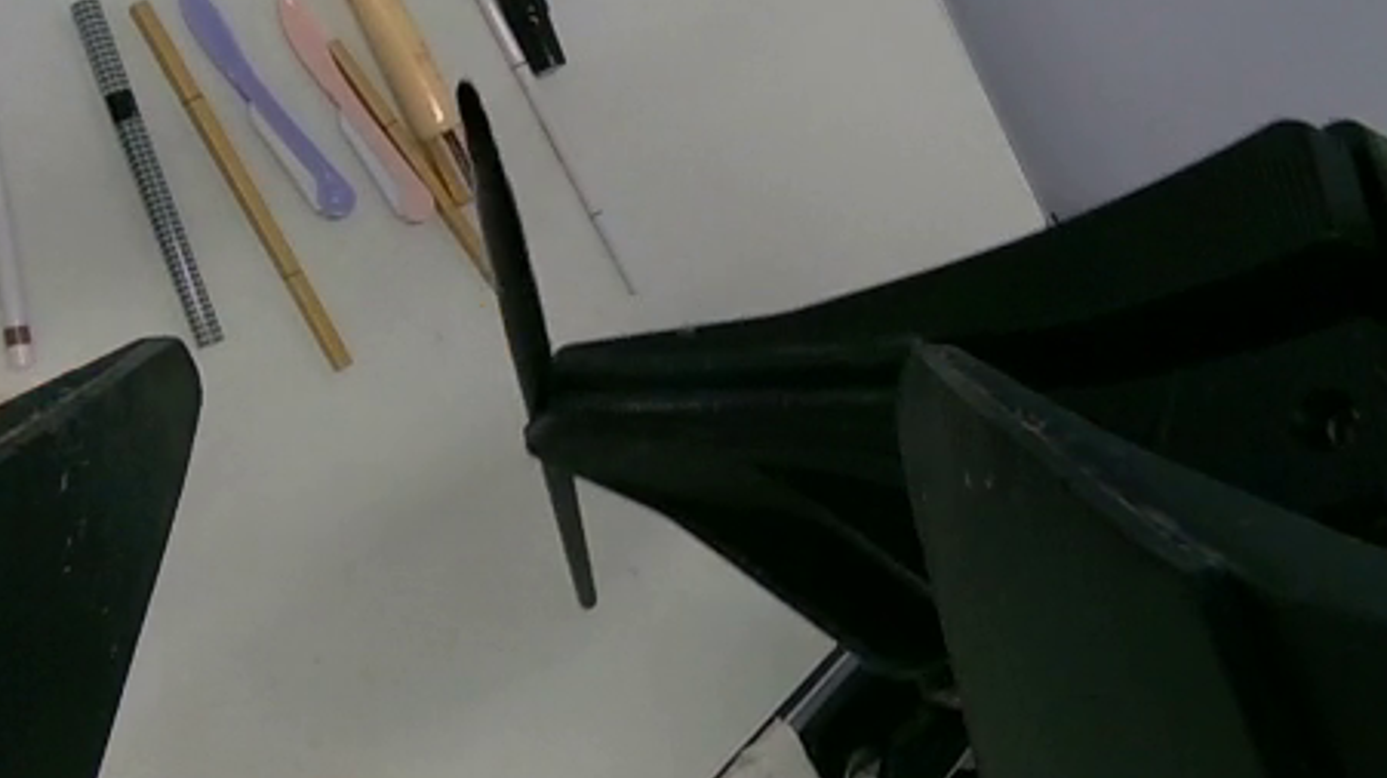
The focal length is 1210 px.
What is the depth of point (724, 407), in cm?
18.2
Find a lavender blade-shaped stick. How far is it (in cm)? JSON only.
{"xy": [266, 96], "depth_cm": 45.1}
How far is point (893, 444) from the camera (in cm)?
17.1
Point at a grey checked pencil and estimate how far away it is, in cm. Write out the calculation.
Location: (149, 173)
Opposite edges: (83, 2), (211, 342)
Size in pixels = sqrt((211 - 83)^2 + (342 - 2)^2) = 363 px
True size: about 12.7 cm
Depth = focal length * true size / size in pixels = 1210 * 12.7 / 363 = 42.3 cm
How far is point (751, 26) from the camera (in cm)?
61.7
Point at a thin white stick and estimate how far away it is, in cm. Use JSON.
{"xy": [552, 139], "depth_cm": 52.7}
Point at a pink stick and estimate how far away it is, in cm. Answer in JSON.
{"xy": [358, 109], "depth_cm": 47.2}
